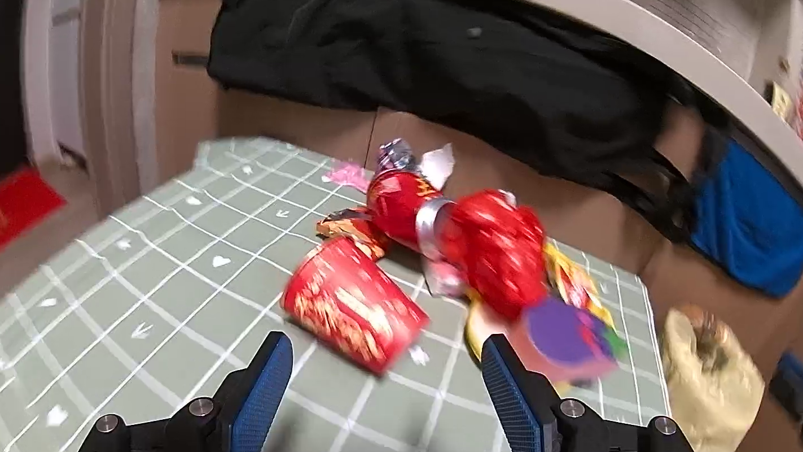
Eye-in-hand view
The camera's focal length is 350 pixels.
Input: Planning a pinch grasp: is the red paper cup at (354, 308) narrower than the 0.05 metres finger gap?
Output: no
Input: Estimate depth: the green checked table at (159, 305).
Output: 22.5 centimetres
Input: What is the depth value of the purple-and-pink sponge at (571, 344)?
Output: 21.9 centimetres
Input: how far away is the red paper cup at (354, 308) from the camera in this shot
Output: 20.9 centimetres
